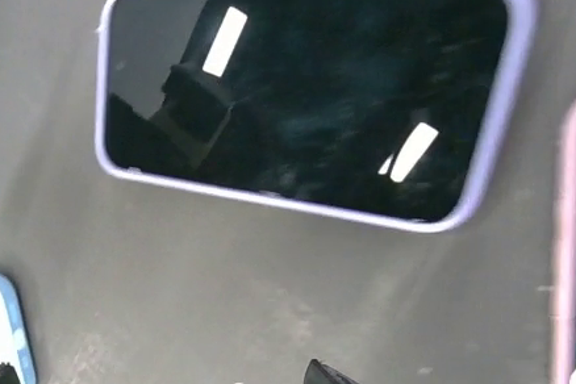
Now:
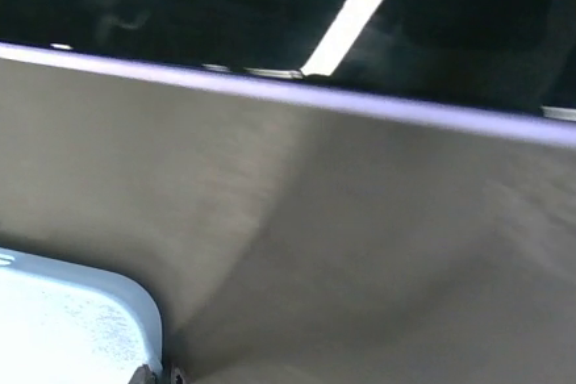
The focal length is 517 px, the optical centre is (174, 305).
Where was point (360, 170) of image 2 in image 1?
[295, 238]
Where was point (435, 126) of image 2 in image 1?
[327, 217]
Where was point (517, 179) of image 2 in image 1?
[366, 243]
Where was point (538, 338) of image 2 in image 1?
[390, 330]
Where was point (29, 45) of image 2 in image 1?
[137, 172]
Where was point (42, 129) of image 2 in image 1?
[135, 215]
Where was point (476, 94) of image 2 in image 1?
[333, 200]
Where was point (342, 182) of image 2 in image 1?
[286, 244]
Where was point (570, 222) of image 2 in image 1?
[392, 265]
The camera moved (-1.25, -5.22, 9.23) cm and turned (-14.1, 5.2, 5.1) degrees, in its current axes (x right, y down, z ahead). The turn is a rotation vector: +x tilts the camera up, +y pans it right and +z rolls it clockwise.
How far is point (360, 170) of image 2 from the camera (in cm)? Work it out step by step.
Same point in image 1: (295, 238)
Lens distortion: small
Without the rotation = (295, 238) rotated by (14.1, -5.2, -5.1) degrees = (240, 95)
Parallax in x = 240 − 360 = -120 px
Pixels from centre = 240 − 174 = 66 px
Depth = (focal length × move right − pixels from centre × move ahead) ÷ parallax = (517 × (-1.25) − 66 × 9.23) ÷ (-120) = (-646.25 − 609.18) ÷ (-120) = -1255.43 ÷ (-120) = 10.5 cm
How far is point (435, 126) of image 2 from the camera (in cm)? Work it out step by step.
Same point in image 1: (327, 217)
Lens distortion: small
Without the rotation = (327, 217) rotated by (14.1, -5.2, -5.1) degrees = (272, 69)
Parallax in x = 272 − 435 = -163 px
Pixels from centre = 272 − 174 = 98 px
Depth = (focal length × move right − pixels from centre × move ahead) ÷ parallax = (517 × (-1.25) − 98 × 9.23) ÷ (-163) = (-646.25 − 904.54) ÷ (-163) = -1550.79 ÷ (-163) = 9.5 cm
